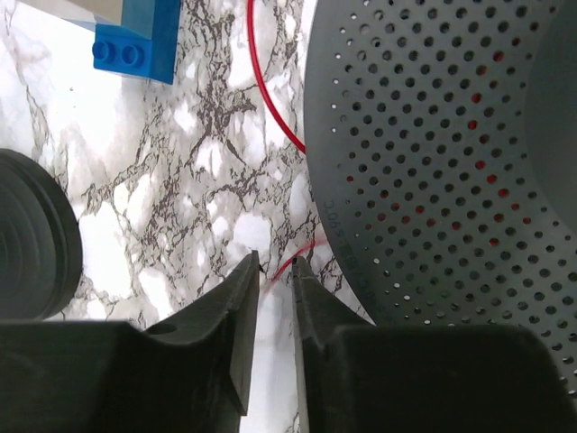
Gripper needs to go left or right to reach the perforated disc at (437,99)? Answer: Right.
